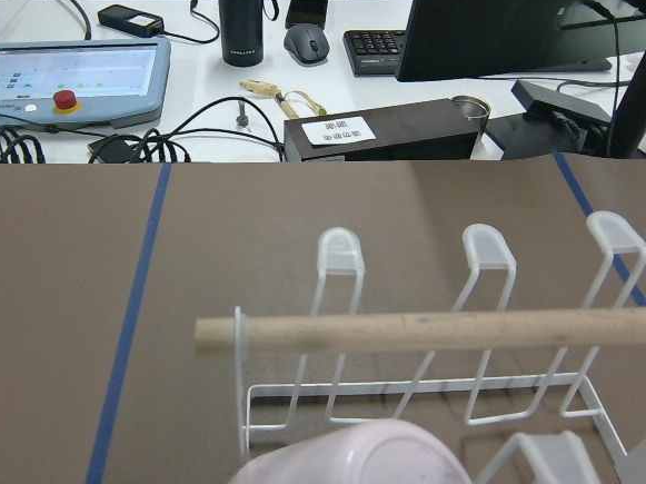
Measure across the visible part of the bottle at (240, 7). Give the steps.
Physical span ~ 6.6 cm
Edges: (220, 8), (262, 7)
Span in pixels = sqrt((262 - 220)**2 + (8 - 7)**2) = 42 px
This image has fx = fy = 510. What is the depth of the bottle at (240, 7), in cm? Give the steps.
Distance from the camera = focal length * physical span / span in pixels = 510 * 6.6 / 42 = 80.1 cm
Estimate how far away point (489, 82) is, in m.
0.842
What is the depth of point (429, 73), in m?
0.578
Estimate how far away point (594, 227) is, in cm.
24.4
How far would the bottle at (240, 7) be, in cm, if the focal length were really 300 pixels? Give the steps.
Distance from the camera = focal length * physical span / span in pixels = 300 * 6.6 / 42 = 47.1 cm
